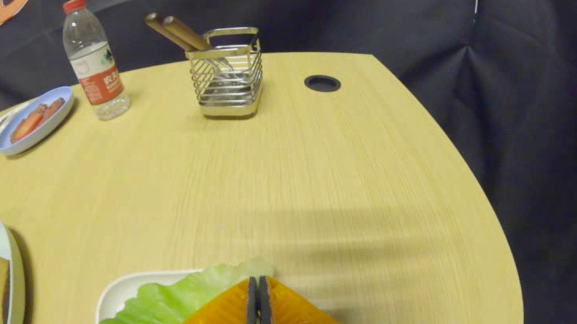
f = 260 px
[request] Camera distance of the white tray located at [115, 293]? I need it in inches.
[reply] approximately 5.1 in
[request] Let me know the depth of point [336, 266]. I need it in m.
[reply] approximately 0.172 m
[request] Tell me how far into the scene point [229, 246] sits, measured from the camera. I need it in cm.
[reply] approximately 18.3 cm
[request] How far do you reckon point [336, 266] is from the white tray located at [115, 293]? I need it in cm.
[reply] approximately 16.9 cm
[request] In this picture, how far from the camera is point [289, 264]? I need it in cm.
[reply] approximately 17.3 cm
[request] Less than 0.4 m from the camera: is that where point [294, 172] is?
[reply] yep
